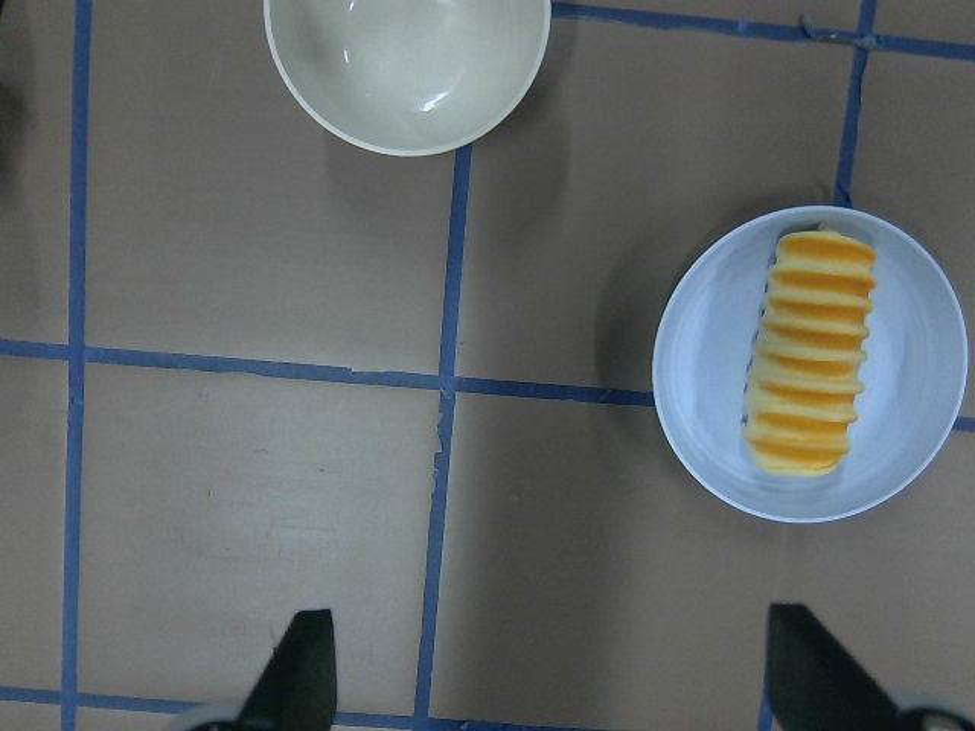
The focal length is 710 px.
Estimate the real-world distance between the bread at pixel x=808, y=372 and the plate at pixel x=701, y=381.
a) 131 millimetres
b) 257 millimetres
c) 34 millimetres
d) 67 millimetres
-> d
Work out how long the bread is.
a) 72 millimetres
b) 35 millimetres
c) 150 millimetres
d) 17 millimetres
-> c
